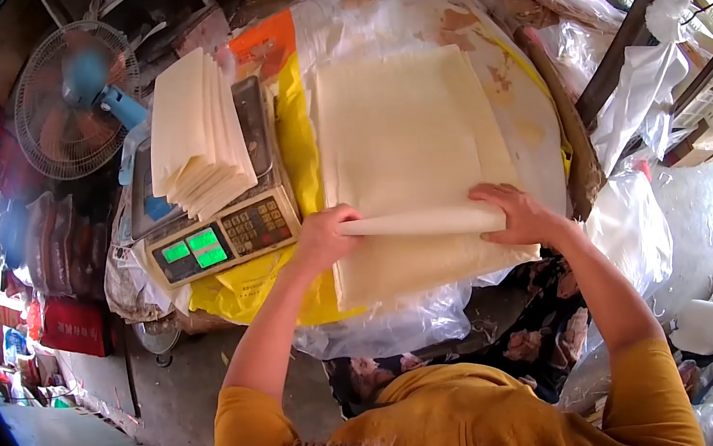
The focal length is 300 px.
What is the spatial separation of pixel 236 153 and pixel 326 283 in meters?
0.24

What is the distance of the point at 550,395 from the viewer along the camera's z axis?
0.41m

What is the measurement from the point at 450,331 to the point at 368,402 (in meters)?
0.20

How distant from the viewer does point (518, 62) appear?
523 millimetres

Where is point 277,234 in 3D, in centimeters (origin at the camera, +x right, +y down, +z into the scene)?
(-13.2, 2.0, 48.2)

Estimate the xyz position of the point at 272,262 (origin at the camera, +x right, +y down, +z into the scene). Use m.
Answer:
(-0.145, 0.068, 0.494)

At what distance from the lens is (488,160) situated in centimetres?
46.7

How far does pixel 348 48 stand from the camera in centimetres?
58.6

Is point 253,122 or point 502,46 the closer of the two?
point 253,122

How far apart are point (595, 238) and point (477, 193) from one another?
530 mm

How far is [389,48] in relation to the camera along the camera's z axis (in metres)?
0.58

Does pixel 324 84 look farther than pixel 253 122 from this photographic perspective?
Yes

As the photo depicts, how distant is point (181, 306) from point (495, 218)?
621mm

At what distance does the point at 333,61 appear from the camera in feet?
1.92

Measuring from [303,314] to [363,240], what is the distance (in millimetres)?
163

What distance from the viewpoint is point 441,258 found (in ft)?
1.47

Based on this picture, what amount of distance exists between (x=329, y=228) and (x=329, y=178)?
0.15 metres

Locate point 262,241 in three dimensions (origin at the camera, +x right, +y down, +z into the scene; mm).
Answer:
(-159, 33, 481)

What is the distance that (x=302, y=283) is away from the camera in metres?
0.38

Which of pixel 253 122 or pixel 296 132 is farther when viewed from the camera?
pixel 296 132

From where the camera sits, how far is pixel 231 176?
15.48 inches
